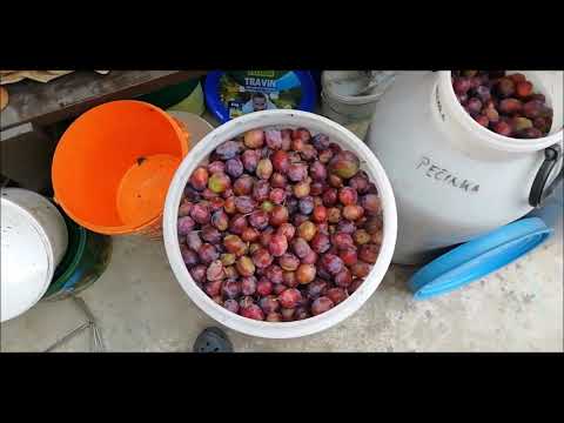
For my lab report, what is the width of the orange plastic bucket at (119, 167)? Answer: approximately 26 cm
Tell me how wide the bucket full of plums at (281, 225) is. Answer: approximately 36 cm
What would the blue plastic lid at (478, 257) measure tip to tip? Answer: approximately 26 cm
